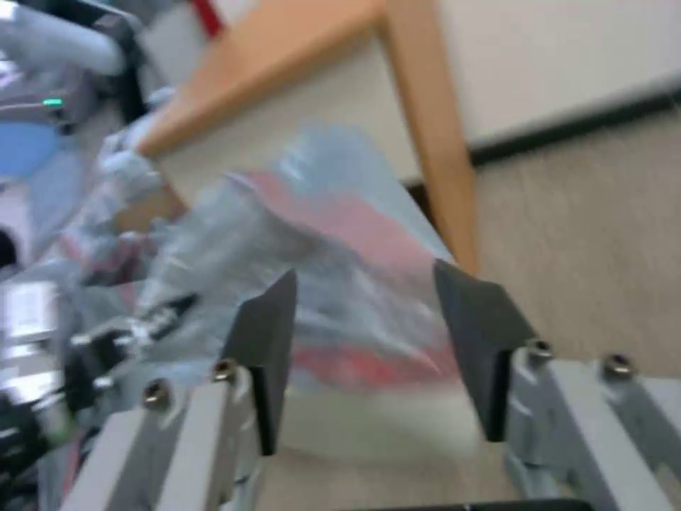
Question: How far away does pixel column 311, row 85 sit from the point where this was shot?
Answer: 41.1 centimetres

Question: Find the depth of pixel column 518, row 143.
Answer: 79.3 centimetres

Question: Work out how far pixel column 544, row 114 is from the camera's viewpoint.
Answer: 76.8 centimetres

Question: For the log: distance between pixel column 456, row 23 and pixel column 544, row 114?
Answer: 26.3 centimetres

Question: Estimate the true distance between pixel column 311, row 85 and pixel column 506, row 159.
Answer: 58.0 centimetres

